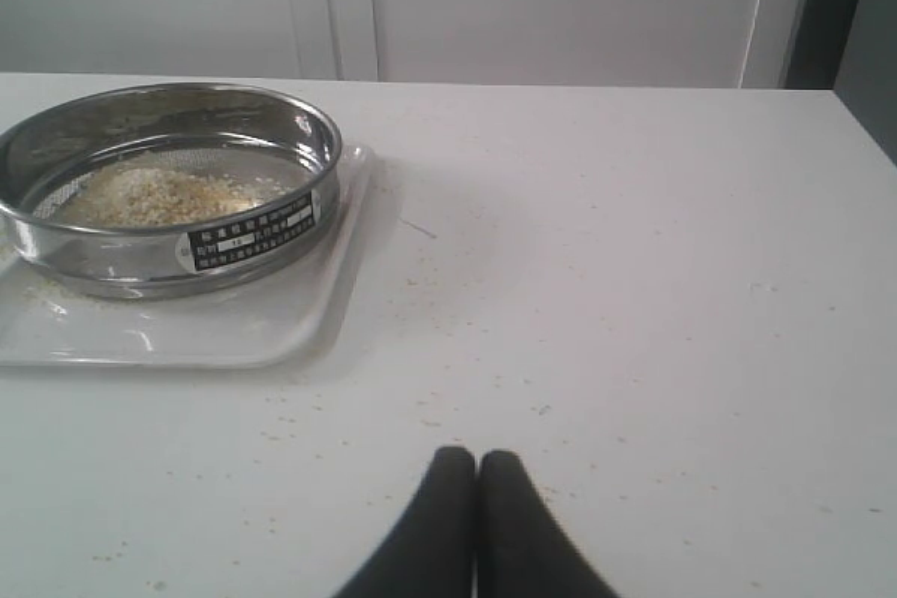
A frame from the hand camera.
Compared with the jaws, the small dark label at (252,228) is off to the left.
Along where the gripper points, the separation between its tips and the small dark label at (252,228) is 30.4 centimetres.
